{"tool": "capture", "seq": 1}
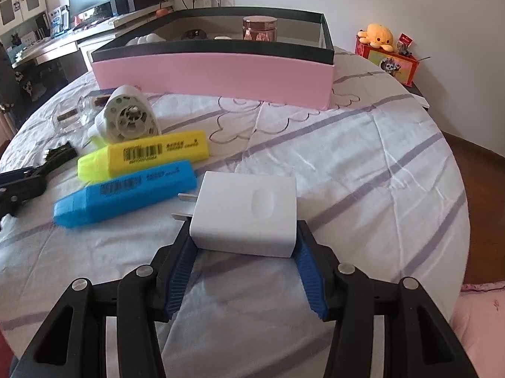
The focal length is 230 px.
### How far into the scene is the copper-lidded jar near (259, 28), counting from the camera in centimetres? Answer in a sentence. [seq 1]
The camera is separated from the copper-lidded jar near (259, 28) by 24.9 centimetres.

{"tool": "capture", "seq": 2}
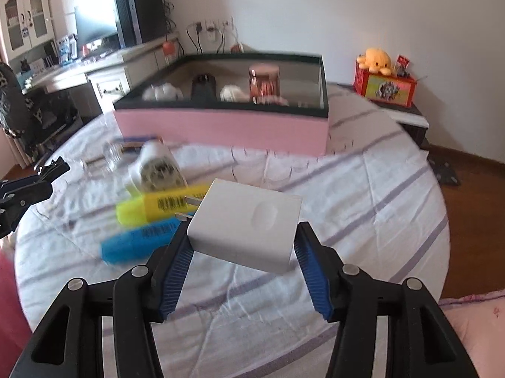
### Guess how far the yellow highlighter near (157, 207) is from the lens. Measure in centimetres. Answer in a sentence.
The distance from the camera to the yellow highlighter near (157, 207) comes out to 18.6 centimetres.

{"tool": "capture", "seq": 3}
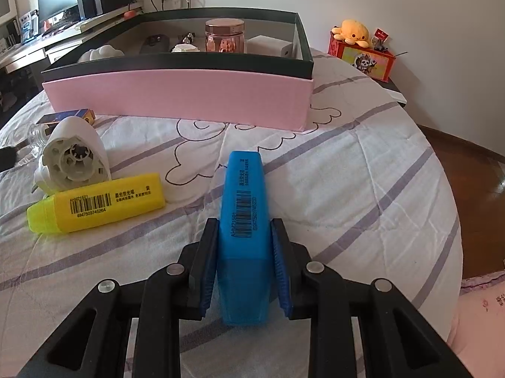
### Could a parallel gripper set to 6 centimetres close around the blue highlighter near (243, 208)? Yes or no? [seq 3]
yes

